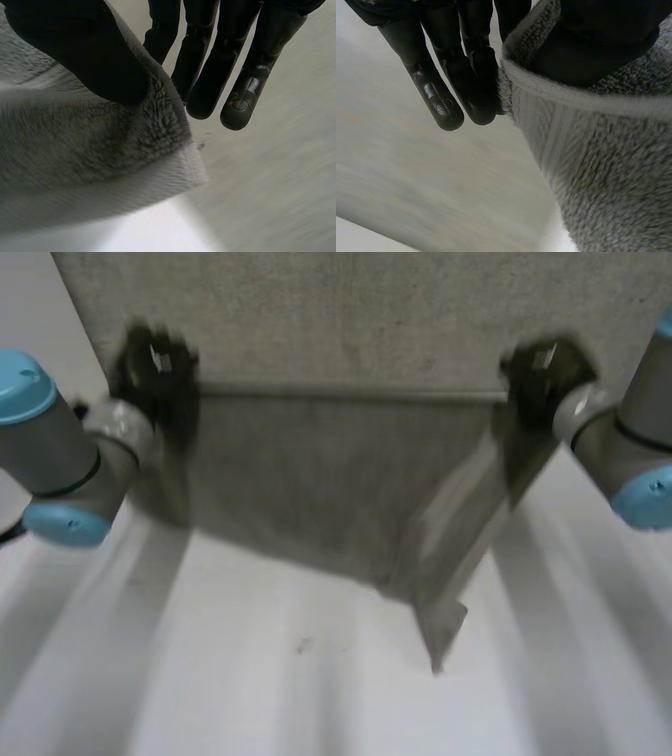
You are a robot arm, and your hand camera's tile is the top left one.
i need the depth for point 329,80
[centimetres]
about 46.3 cm
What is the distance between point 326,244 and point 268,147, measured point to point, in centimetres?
about 26.2 cm
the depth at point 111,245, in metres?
about 0.357 m
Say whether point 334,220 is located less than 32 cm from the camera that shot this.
no
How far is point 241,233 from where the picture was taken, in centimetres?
about 57.2 cm
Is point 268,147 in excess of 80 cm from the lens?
no
